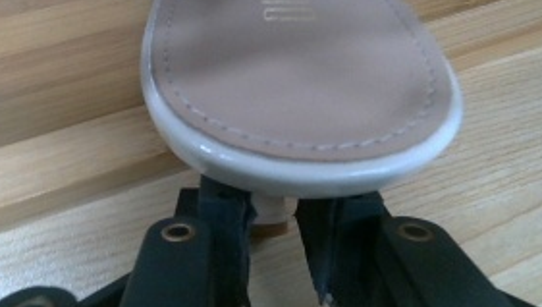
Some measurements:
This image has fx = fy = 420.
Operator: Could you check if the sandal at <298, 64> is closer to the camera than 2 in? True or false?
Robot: False.
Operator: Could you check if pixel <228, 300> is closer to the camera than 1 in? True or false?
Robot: False.
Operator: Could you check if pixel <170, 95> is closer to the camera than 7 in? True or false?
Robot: True.
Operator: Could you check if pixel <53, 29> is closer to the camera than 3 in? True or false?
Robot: False.
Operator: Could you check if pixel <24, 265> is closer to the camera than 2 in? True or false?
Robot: False.
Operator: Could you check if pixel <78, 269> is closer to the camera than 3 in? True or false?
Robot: False.
